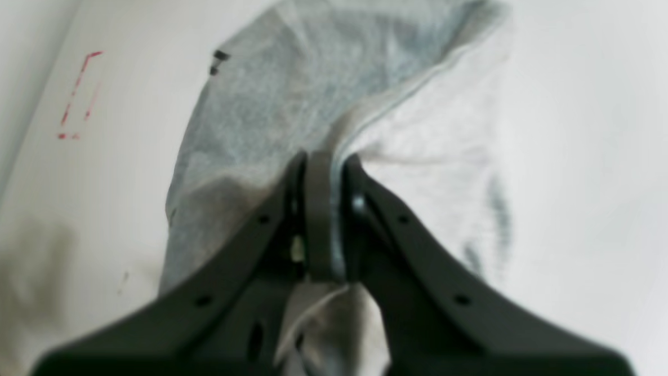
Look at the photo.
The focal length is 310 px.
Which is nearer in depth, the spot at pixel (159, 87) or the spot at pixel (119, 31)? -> spot at pixel (159, 87)
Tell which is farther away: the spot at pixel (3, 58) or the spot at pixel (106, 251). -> spot at pixel (3, 58)
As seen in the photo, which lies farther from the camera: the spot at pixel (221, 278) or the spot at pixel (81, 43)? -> spot at pixel (81, 43)
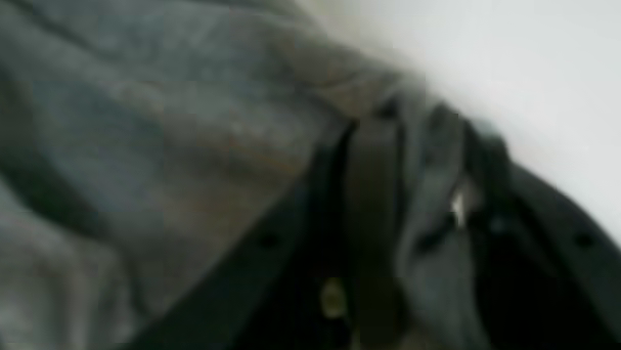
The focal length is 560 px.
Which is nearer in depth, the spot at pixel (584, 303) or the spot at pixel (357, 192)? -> spot at pixel (584, 303)
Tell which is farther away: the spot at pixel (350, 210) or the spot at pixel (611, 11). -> spot at pixel (611, 11)
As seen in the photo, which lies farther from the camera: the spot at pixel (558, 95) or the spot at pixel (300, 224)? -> spot at pixel (558, 95)
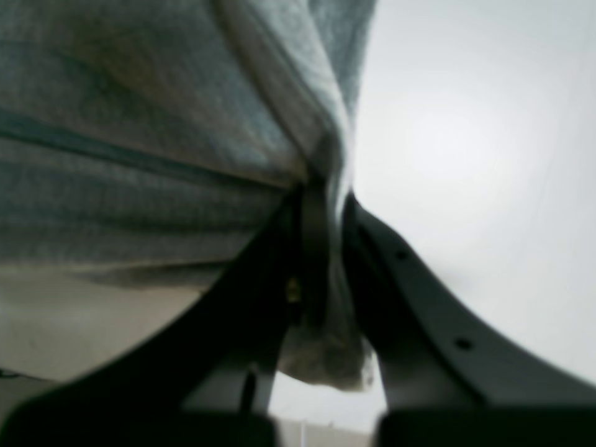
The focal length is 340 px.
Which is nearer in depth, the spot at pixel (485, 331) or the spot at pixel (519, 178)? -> spot at pixel (485, 331)
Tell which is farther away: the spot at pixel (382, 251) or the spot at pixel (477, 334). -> spot at pixel (382, 251)
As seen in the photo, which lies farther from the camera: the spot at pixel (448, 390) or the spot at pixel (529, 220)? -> spot at pixel (529, 220)
